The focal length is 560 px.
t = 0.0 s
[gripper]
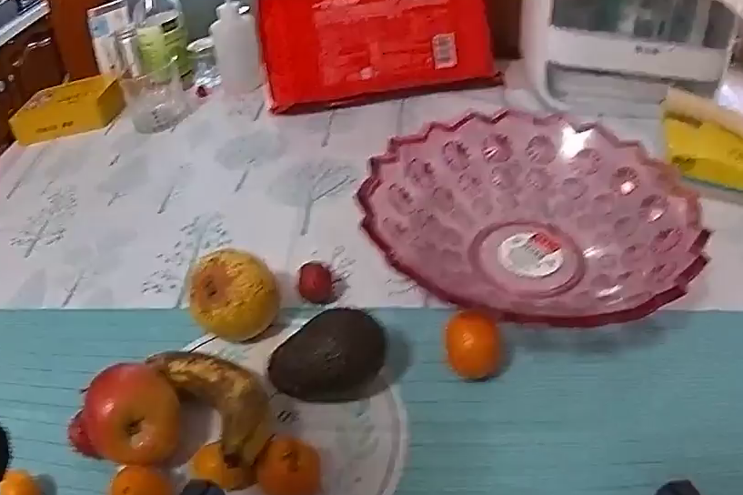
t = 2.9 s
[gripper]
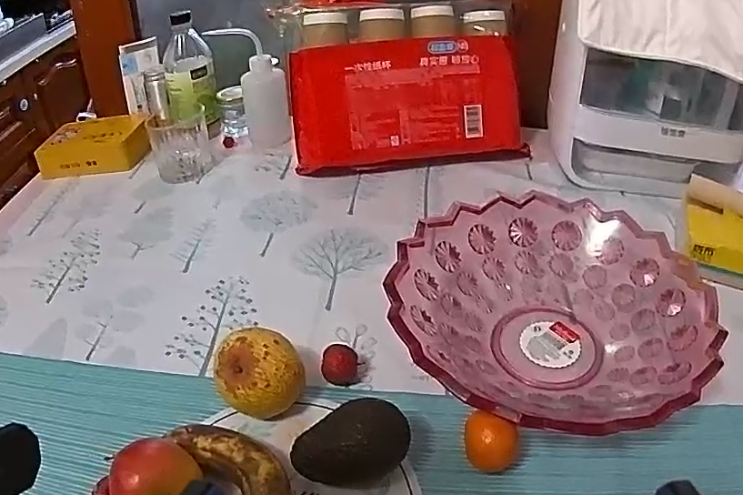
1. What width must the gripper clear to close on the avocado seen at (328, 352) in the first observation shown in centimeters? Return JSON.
{"result_cm": 7.8}
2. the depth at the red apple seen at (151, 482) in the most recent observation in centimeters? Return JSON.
{"result_cm": 31.2}
